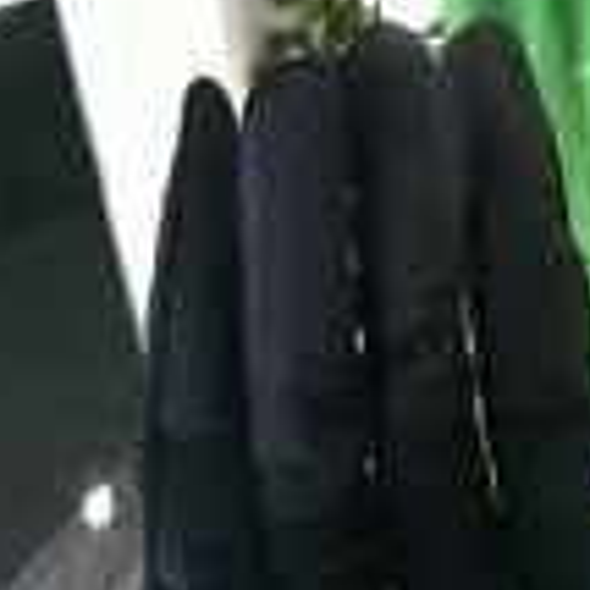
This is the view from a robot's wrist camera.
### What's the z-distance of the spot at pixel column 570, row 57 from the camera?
4.3 ft

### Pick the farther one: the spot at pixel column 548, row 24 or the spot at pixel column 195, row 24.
the spot at pixel column 195, row 24

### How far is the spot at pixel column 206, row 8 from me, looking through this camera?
10.6 ft

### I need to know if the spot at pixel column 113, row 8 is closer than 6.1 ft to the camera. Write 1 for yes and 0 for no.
0

